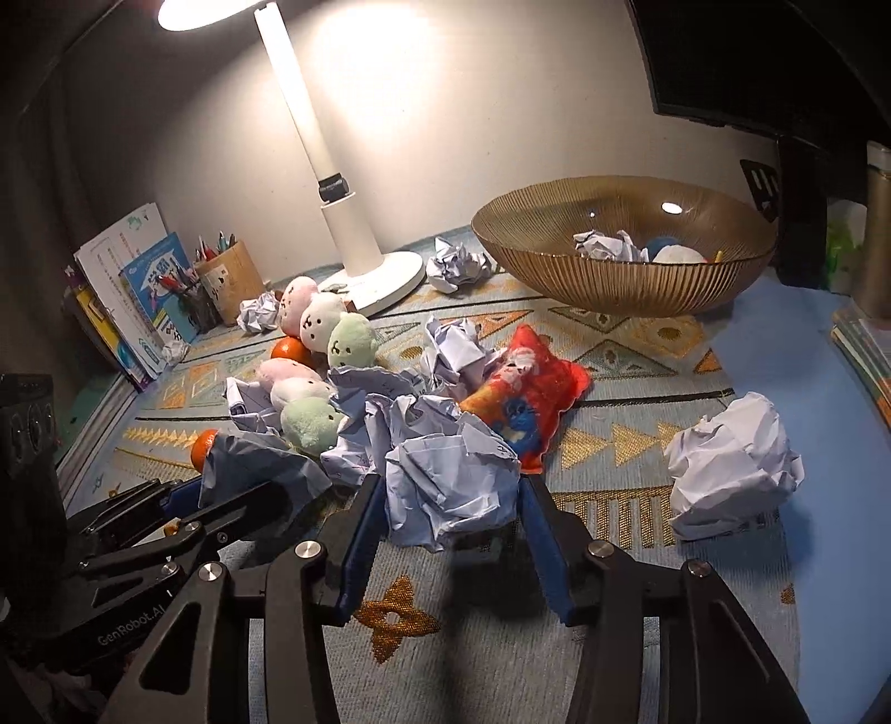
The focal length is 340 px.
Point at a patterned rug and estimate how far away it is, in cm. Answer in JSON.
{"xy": [613, 446], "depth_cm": 16.3}
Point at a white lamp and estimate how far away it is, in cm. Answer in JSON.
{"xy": [346, 211], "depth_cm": 34.2}
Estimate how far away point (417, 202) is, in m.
0.396
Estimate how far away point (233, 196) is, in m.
0.409
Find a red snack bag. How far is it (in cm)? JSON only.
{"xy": [527, 400], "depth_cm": 16.8}
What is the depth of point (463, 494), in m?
0.109
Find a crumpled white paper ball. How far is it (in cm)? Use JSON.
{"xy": [451, 485], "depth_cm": 11.0}
